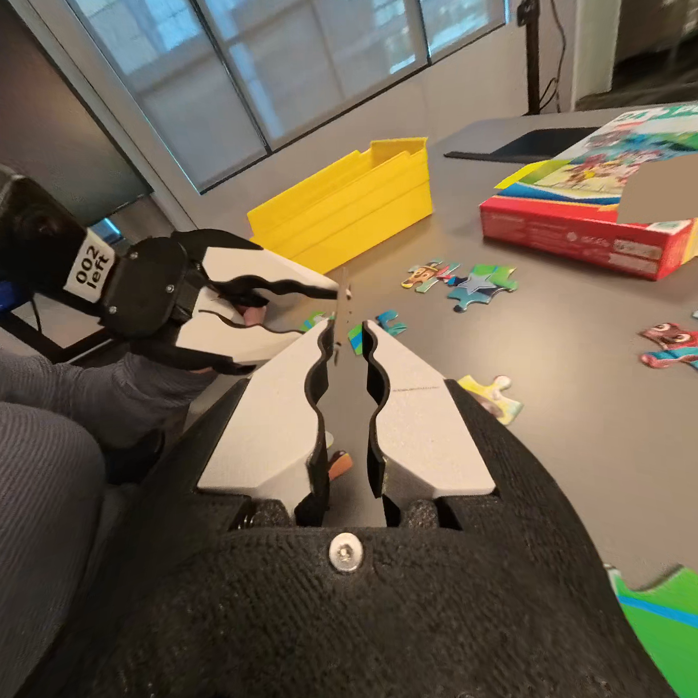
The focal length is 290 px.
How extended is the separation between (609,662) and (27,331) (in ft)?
7.33

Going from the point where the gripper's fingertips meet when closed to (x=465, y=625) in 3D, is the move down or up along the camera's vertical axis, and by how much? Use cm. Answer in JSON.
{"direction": "down", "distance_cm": 5.3}

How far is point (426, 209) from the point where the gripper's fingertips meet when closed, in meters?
0.39

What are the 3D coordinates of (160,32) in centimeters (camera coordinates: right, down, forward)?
(-130.9, -219.5, 202.9)

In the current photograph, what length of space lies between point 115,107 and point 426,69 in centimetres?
244.5

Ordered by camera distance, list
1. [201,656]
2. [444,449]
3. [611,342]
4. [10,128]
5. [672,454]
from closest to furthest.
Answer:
[201,656] < [444,449] < [672,454] < [611,342] < [10,128]

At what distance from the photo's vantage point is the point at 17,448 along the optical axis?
0.22 metres

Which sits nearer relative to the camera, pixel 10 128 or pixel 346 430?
pixel 346 430

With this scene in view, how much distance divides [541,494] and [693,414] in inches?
6.61

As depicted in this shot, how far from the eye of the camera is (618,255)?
233 millimetres

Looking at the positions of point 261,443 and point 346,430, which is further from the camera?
point 346,430

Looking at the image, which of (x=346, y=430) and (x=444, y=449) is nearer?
(x=444, y=449)

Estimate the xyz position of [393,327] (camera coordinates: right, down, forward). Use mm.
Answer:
(47, -22, 305)

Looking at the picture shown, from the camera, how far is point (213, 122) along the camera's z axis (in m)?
2.35

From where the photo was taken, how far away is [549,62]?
8.263ft

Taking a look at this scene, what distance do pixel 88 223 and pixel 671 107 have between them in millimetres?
1735

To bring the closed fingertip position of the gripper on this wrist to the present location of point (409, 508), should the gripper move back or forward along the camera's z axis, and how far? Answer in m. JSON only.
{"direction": "back", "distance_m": 0.094}

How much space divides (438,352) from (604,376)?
0.11 meters

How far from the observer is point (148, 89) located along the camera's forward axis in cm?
215.9

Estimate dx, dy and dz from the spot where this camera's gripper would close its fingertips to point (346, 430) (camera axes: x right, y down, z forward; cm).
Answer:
(-0.2, 8.0, 8.4)

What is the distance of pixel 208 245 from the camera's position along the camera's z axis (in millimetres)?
198

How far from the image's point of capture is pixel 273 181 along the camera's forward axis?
260.3 centimetres

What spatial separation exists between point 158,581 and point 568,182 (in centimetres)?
40.3

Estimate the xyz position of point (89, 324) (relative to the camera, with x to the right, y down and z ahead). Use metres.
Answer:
(-1.993, -0.186, 2.250)

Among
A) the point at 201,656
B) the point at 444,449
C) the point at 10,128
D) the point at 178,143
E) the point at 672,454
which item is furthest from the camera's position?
the point at 178,143

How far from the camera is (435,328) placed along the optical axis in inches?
11.04

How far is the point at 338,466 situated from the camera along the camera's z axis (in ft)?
0.71
